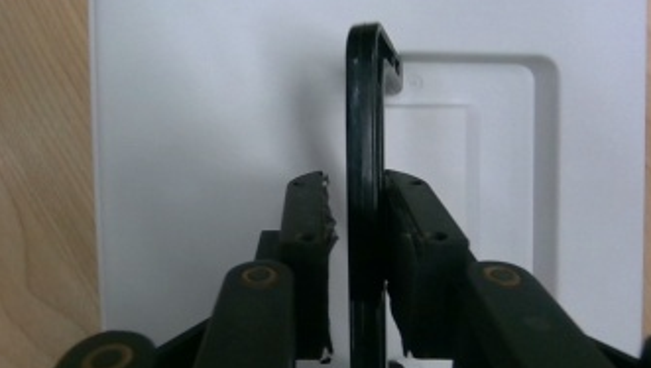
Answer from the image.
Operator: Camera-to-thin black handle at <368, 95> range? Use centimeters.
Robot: About 8.8 centimeters.
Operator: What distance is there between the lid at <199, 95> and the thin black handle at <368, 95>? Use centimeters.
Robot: About 7.9 centimeters.
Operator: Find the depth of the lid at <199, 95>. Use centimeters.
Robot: About 14.6 centimeters.
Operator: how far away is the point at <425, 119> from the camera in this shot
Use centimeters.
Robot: About 15.9 centimeters.
